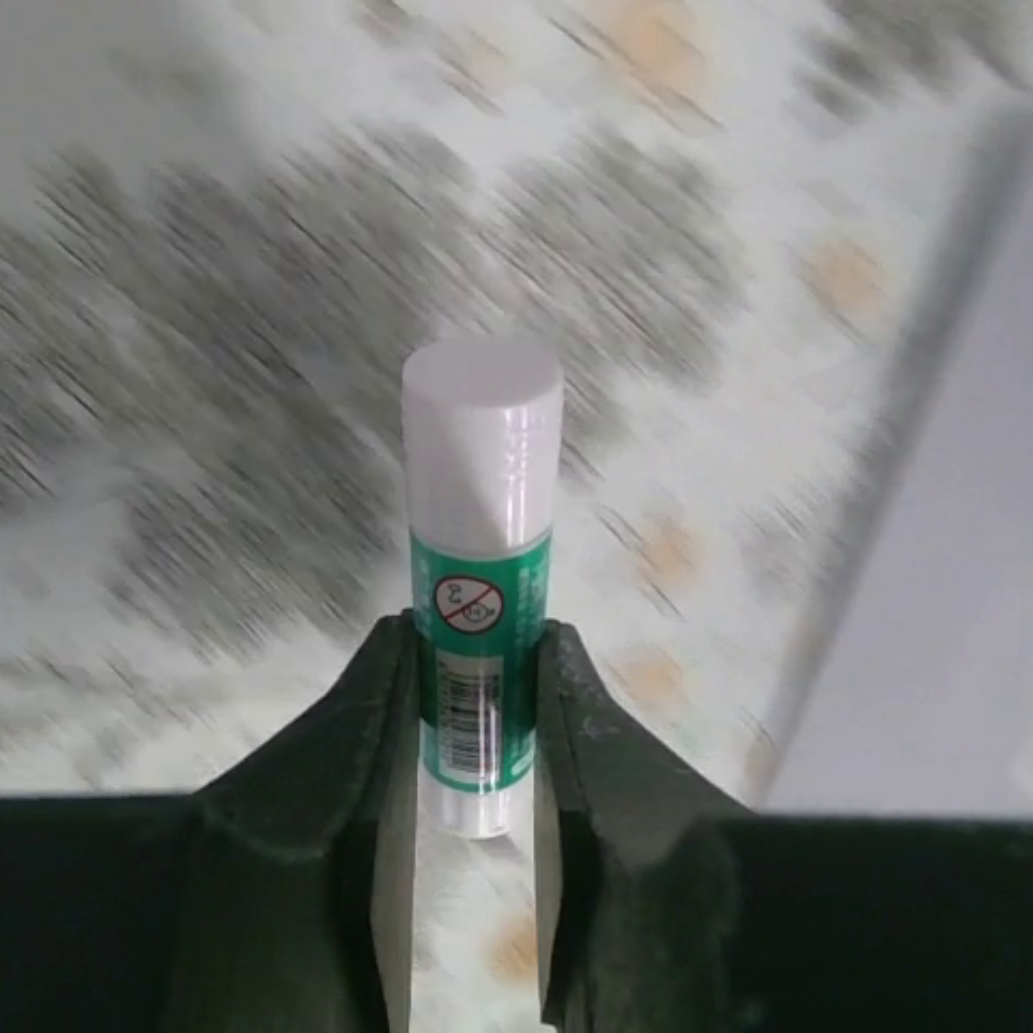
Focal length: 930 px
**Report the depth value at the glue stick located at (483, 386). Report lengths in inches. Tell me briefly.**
The glue stick located at (483, 386) is at a depth of 4.2 inches.

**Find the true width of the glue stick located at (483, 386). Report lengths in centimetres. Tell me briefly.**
The estimated width of the glue stick located at (483, 386) is 1.8 centimetres.

